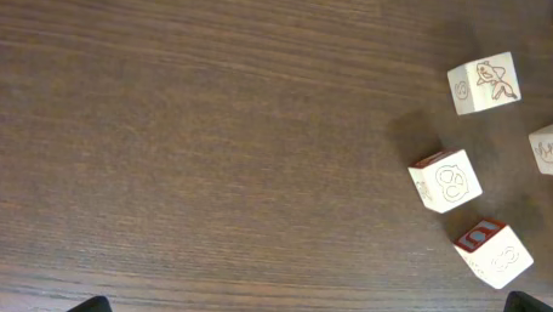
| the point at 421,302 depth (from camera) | 26.4 centimetres |
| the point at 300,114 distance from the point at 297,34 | 5.3 centimetres |
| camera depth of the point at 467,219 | 26.3 centimetres |
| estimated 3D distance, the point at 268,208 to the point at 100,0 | 17.5 centimetres |
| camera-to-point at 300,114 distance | 26.7 centimetres |
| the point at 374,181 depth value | 26.5 centimetres |
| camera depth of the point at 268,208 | 26.8 centimetres |
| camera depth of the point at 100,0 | 27.2 centimetres |
